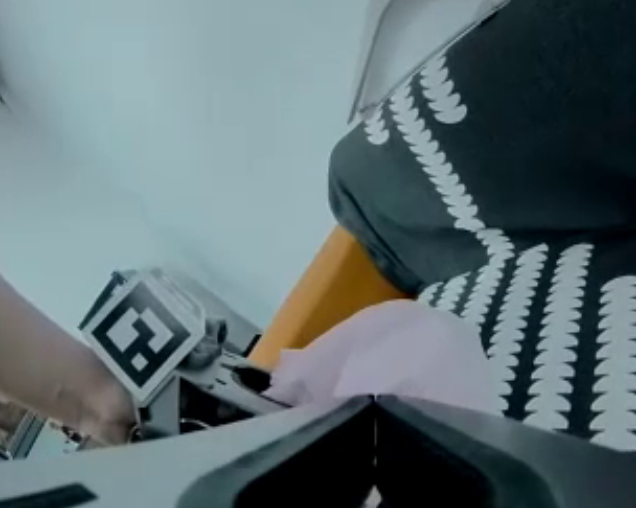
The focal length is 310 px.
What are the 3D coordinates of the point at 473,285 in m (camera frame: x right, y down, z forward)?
(0.233, 0.051, 0.439)

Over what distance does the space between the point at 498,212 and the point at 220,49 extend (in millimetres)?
635

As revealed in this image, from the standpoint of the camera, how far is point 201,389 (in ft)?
0.718

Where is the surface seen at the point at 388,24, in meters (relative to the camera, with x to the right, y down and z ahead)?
(0.087, -0.324, 0.372)

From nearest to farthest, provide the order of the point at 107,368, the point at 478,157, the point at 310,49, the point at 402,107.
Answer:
the point at 107,368
the point at 478,157
the point at 402,107
the point at 310,49

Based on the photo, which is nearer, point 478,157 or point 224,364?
point 224,364

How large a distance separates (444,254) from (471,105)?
0.822ft

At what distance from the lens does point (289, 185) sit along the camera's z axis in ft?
2.649

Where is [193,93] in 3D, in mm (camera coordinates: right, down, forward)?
(-334, -406, 755)

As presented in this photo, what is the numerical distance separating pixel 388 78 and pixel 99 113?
135.4cm

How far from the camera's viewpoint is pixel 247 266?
1.439m

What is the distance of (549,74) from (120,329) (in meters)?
0.455

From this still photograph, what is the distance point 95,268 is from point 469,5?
2.307 m

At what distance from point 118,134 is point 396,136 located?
4.221 feet

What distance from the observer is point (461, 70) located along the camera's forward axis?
329 mm

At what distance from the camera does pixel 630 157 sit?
226mm

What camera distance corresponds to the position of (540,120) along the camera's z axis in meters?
0.282

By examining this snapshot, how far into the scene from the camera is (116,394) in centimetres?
21.0

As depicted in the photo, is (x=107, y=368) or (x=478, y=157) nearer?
(x=107, y=368)

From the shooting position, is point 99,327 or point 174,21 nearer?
point 99,327

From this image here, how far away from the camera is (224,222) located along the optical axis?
3.905 feet

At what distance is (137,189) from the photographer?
154.4 cm

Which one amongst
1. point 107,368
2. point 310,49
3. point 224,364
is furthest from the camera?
point 310,49
